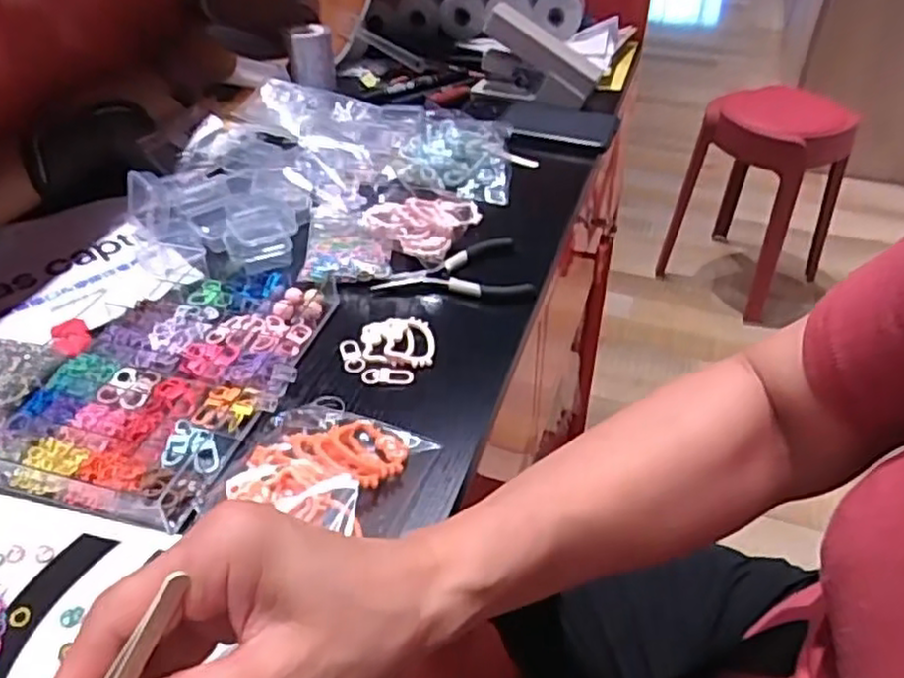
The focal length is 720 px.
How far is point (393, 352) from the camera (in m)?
0.458
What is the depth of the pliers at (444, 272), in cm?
51.9
